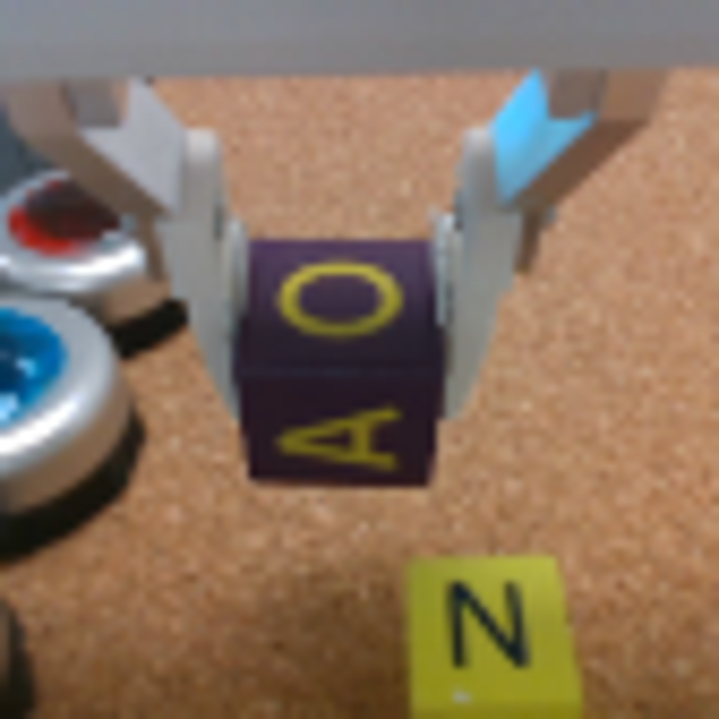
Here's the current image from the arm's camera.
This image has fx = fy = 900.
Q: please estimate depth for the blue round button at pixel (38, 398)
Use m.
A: 0.231
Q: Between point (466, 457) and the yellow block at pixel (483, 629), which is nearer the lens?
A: yellow block at pixel (483, 629)
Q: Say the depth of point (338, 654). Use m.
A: 0.221
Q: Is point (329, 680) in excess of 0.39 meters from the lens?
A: no
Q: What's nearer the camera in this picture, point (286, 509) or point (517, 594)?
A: point (517, 594)
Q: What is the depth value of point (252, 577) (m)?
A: 0.237
